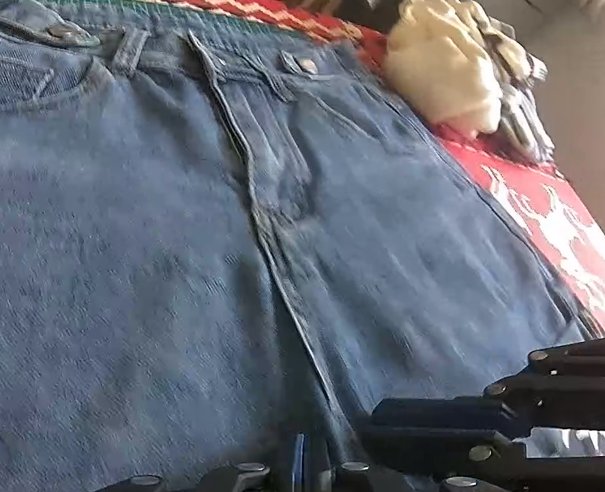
ok so the blue denim shorts at pixel x=81, y=244 and the red patterned cover at pixel x=564, y=231, which one is further away from the camera in this shot
Answer: The red patterned cover
Give me the depth of pixel x=338, y=271.
Answer: 0.223m
For this image, determine the depth of pixel x=103, y=17.
Answer: 0.287m
How far into the scene is pixel x=384, y=124, counting from the camera?
Answer: 0.358m
Work out how far pixel x=329, y=128 is from the camera's viewpoint.
Answer: 0.305m
Give the depth of pixel x=384, y=19 relative to the camera.
Answer: 1.419m
Between pixel x=516, y=222 and pixel x=126, y=475, what's closest to the camera?
Answer: Pixel x=126, y=475
